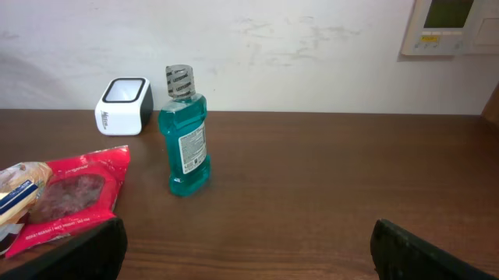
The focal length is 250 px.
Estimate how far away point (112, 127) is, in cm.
50.7
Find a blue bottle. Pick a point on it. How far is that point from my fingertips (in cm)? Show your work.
Where the fingertips would meet: at (246, 231), depth ~ 9.5 cm
Blue bottle: at (182, 113), depth ~ 30.1 cm
Ahead = object depth - fingertip depth = 30.1 - 9.5 = 20.6 cm
Right of the fingertips ~ -7.6 cm
Down from the fingertips ~ -6.5 cm
Distance = sqrt(ahead**2 + right**2 + down**2) = sqrt(20.6**2 + (-7.6)**2 + (-6.5)**2) = 22.9 cm
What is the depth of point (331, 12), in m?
0.516
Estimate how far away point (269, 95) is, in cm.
61.3
